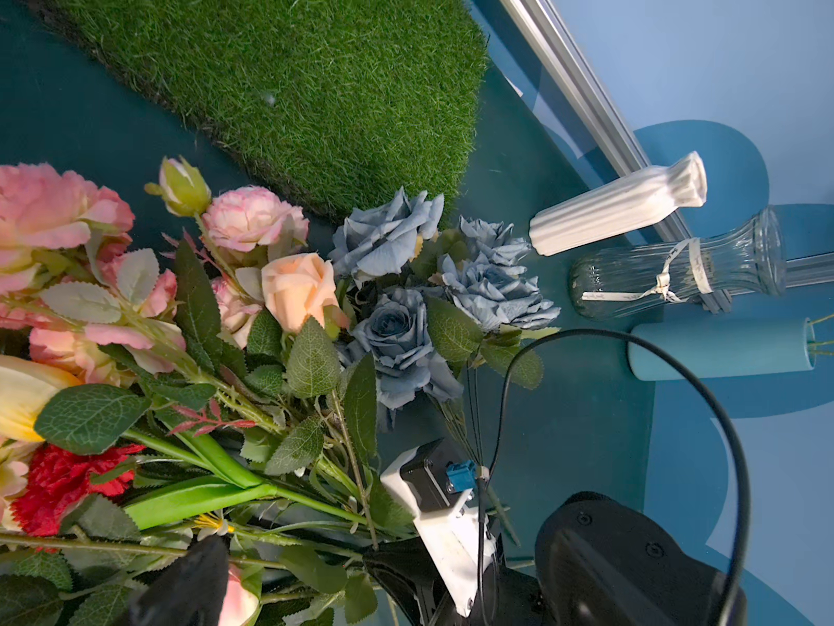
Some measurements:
<question>How far ahead of your fingertips is the white ribbed vase, counting only the way the gripper faces in inches? Round it. Answer in JSON.</question>
<answer>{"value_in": 13}</answer>
<question>how far to strafe and how far to raise or lower to aim at the white ribbed vase
Answer in inches. Round it. Answer in JSON. Use signs: + is right and down.</question>
<answer>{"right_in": 11, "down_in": -2}</answer>
<question>Looking at this frame, should the TCP go left to align with the red flower? Answer in JSON.</question>
<answer>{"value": true}</answer>
<question>How far forward, along the gripper's axis, is the red flower from the tips of the jaws in inches? Round it. Answer in JSON.</question>
<answer>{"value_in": 2}</answer>
